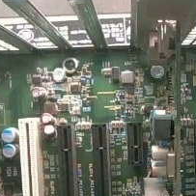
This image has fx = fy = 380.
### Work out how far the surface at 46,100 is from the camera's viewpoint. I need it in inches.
9.2 in.

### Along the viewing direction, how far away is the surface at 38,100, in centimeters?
23.4 cm.

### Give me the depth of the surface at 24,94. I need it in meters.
0.235 m.

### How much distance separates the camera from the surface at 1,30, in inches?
6.8 in.

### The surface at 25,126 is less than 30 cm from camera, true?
Yep.

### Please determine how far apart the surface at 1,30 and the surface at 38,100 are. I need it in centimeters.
6.9 cm.

